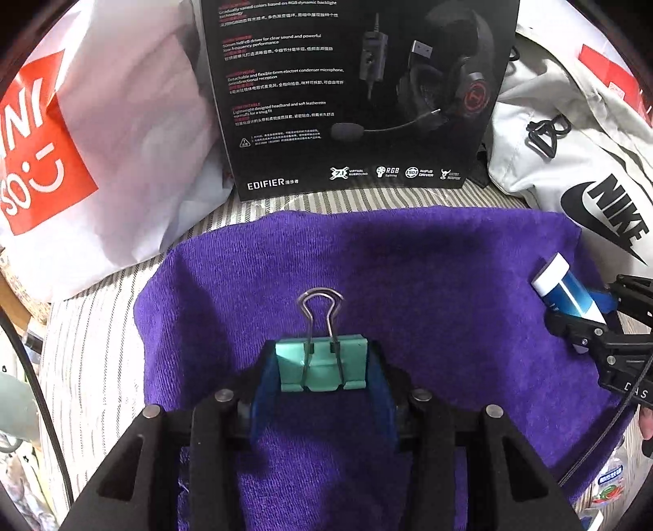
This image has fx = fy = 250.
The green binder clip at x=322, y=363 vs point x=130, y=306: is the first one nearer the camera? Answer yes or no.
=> Yes.
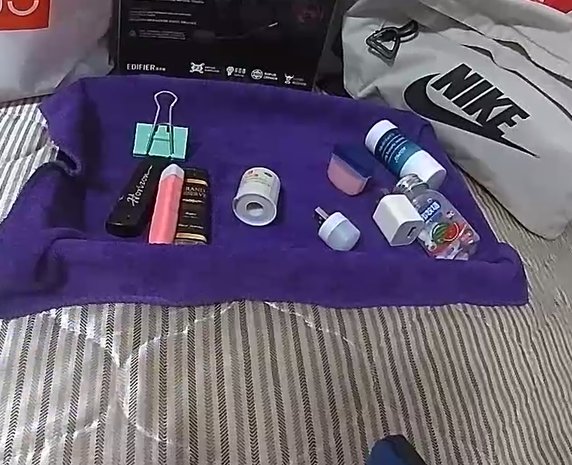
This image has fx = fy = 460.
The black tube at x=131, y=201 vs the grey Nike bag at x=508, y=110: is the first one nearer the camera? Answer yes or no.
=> Yes.
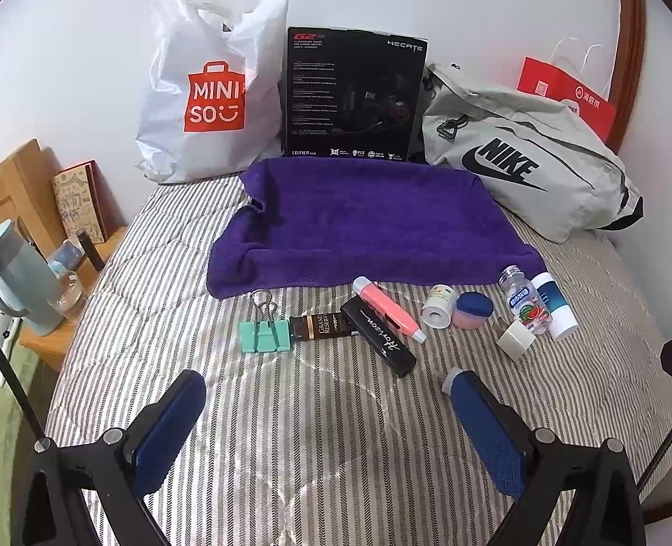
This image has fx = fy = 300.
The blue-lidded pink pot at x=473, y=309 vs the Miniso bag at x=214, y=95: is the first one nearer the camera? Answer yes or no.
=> Yes.
